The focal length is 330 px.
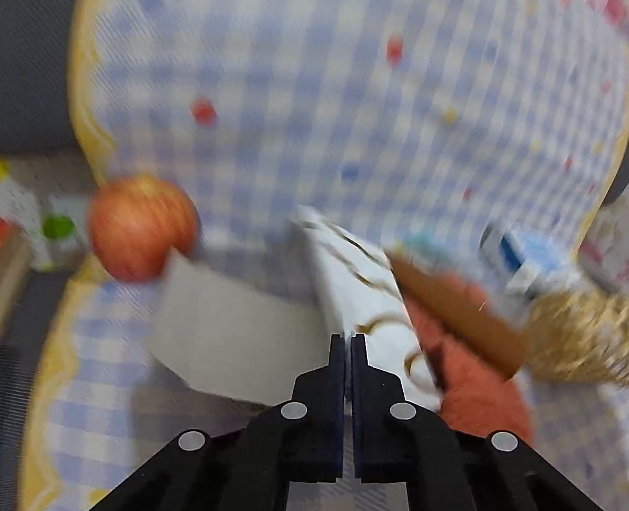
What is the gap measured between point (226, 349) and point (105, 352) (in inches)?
3.62

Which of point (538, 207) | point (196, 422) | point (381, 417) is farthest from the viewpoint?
point (538, 207)

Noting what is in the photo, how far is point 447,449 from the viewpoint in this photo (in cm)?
5.9

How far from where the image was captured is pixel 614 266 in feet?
1.54

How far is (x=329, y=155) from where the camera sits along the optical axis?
228mm

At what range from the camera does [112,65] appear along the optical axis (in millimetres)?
150

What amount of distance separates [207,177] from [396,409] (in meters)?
0.20

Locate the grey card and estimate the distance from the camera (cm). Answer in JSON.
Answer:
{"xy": [226, 328], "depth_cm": 14.5}

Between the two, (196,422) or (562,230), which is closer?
(196,422)

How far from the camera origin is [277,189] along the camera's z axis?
239 mm

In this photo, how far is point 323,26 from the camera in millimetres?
165

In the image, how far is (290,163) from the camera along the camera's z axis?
0.23 meters

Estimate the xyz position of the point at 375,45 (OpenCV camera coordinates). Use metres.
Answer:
(0.036, -0.137, 0.178)

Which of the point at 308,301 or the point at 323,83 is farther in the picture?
the point at 308,301

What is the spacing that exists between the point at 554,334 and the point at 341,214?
195mm

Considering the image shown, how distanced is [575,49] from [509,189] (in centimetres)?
18.6

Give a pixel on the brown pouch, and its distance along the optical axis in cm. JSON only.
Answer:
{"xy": [455, 306], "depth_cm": 19.0}

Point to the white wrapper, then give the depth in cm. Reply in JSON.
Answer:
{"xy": [370, 269], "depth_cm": 18.2}

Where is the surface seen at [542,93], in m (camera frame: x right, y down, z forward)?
(0.212, -0.158, 0.228)

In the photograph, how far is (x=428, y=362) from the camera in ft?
0.51
